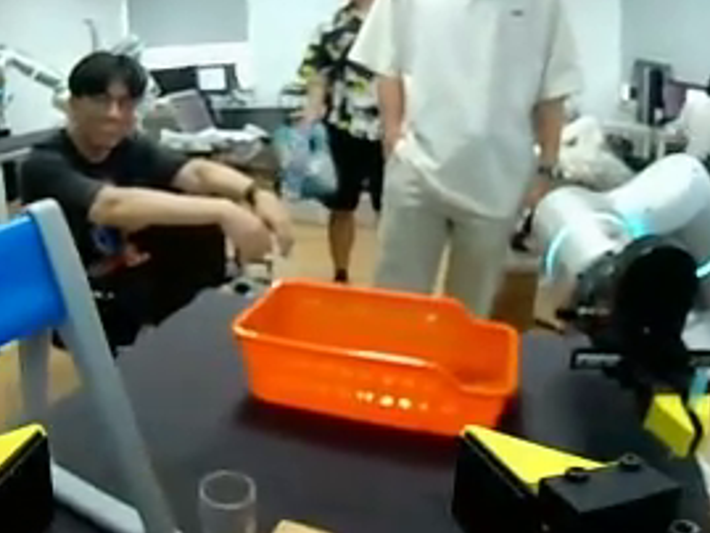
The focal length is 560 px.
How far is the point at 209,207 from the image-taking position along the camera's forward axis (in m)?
1.18

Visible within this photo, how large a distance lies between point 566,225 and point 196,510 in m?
0.44

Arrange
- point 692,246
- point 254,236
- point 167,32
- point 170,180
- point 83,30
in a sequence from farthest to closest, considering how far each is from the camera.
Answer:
point 167,32
point 83,30
point 170,180
point 254,236
point 692,246

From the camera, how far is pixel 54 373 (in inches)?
77.09

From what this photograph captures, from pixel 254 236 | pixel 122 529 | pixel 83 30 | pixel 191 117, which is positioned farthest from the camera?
pixel 83 30

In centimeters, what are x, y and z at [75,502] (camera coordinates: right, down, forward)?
(-22.7, 20.7, 40.3)

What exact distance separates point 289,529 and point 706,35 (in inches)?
226.14

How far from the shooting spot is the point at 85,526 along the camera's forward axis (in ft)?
1.29

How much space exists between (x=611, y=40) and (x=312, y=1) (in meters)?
2.93

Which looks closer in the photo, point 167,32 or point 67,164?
point 67,164

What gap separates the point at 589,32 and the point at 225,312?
5017mm

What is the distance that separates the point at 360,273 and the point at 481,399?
2.56m

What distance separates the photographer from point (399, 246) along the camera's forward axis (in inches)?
59.58

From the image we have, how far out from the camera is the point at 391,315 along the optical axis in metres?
0.67

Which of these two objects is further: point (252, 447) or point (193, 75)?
point (193, 75)

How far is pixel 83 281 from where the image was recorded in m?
0.33

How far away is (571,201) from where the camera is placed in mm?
583

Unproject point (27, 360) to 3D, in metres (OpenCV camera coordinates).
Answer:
(-0.238, 0.074, 0.361)

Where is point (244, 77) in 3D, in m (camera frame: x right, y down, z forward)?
(-1.115, -1.967, 5.524)

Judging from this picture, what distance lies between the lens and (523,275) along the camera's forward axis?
2.32 meters

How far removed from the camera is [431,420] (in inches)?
21.55

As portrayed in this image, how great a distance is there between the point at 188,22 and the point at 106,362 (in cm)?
604.3

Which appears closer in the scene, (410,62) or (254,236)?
(254,236)
